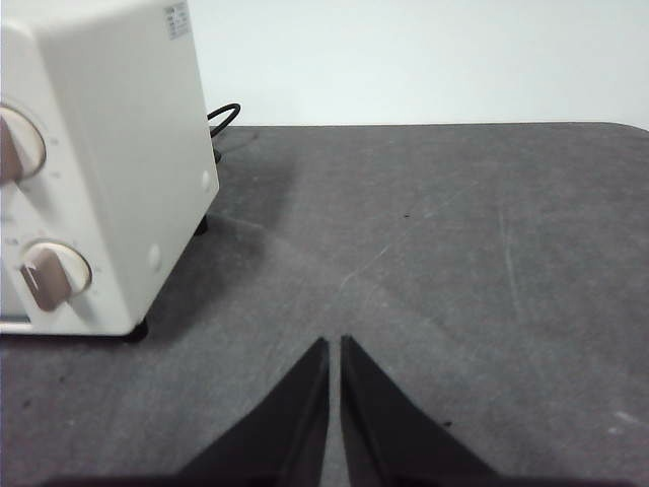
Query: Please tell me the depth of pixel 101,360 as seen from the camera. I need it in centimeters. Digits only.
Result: 30.1
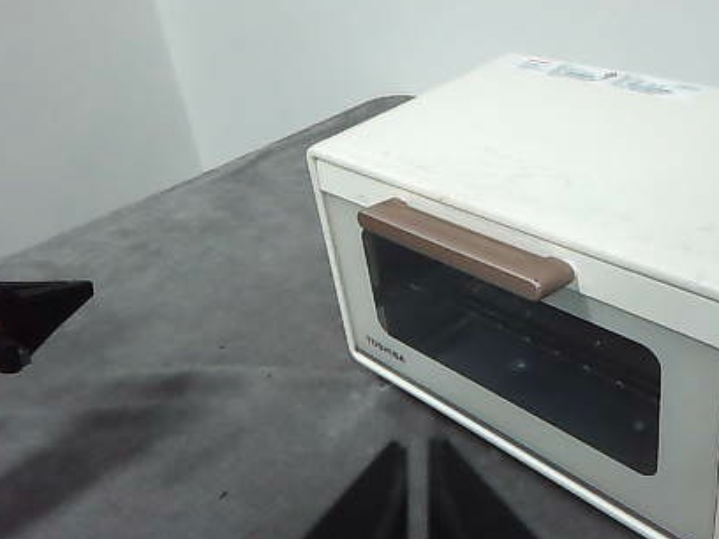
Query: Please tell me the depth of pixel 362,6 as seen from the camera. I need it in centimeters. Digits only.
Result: 110.5
